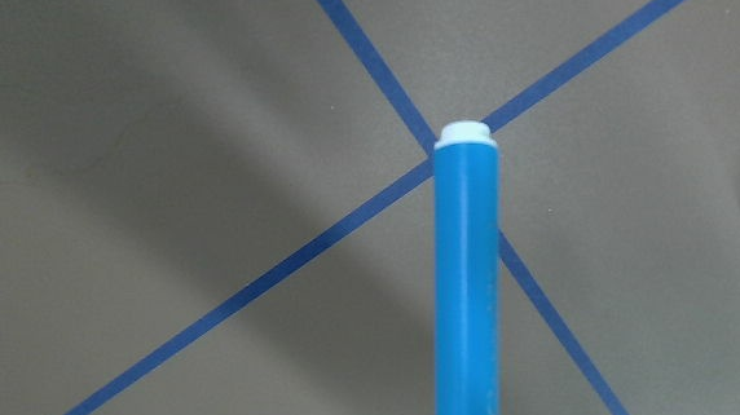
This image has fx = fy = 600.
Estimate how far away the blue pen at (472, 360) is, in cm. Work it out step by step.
Physical size ~ 1.2 cm
Edges: (436, 360), (497, 360)
Size in the image = 497 - 436 = 61 px
Depth = focal length * physical size / size in the image = 600 * 1.2 / 61 = 11.8 cm
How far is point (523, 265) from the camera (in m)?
0.387
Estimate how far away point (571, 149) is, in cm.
35.0
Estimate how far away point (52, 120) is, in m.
0.310
